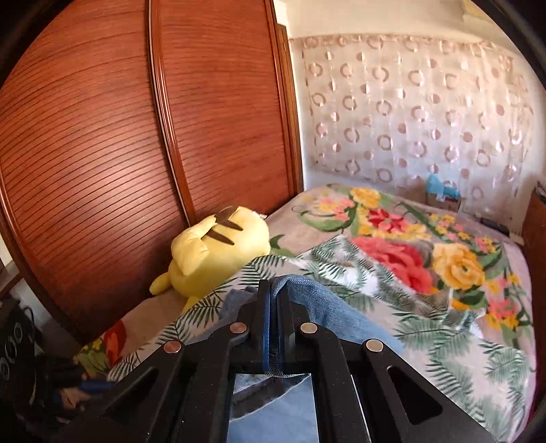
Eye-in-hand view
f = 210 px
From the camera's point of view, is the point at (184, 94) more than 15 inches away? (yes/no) yes
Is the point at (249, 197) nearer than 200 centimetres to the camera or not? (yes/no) yes
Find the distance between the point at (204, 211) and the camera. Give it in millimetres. Close to 927 millimetres.
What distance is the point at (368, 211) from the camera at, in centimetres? The depth is 113.3 centimetres.
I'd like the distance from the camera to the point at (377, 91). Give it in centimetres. Estimated at 148.5 centimetres.
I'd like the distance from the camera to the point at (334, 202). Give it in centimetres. Maybe 120.7 centimetres.
